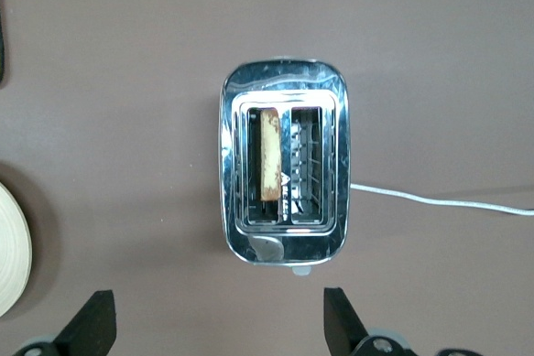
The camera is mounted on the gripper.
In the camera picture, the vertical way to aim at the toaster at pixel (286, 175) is up.
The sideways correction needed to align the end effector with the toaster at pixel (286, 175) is six centimetres right.
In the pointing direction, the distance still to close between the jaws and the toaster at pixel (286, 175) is twenty-six centimetres.
